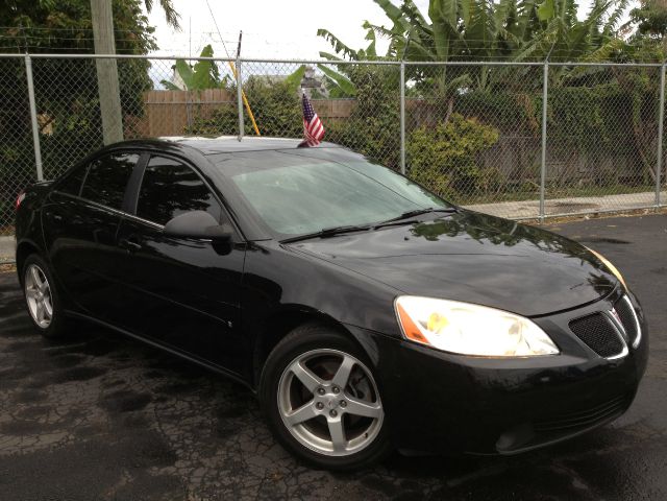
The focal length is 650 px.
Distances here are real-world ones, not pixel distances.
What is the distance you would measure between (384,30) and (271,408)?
1259 centimetres

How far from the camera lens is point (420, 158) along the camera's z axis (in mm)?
12031

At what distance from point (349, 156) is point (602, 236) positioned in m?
5.87

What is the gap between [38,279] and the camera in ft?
16.0

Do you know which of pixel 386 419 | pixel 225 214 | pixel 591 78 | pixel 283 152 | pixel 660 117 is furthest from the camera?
pixel 591 78

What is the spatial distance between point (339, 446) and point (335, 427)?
0.28ft

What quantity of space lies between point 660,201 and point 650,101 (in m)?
2.91

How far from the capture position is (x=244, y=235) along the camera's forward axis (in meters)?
3.25

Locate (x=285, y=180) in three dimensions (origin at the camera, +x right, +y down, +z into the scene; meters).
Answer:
(-0.28, -0.40, 3.71)

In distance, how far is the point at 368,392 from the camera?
9.11 ft

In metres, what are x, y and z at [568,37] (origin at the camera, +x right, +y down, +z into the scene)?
(4.87, -4.41, 13.47)

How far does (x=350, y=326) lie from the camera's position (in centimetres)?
270

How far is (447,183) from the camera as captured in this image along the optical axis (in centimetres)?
1210

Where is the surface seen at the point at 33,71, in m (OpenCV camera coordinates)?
(-4.58, -2.73, 9.94)

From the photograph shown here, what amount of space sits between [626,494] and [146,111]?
9.52 meters

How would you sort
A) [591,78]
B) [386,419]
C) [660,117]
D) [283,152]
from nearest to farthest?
1. [386,419]
2. [283,152]
3. [660,117]
4. [591,78]

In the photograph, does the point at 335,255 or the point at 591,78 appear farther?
the point at 591,78

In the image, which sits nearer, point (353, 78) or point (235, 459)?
point (235, 459)

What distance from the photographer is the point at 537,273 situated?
2938 mm

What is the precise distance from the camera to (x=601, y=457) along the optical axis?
9.82 feet

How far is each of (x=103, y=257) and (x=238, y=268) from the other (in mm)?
1264

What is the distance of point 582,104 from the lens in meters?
13.2

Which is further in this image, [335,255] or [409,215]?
[409,215]
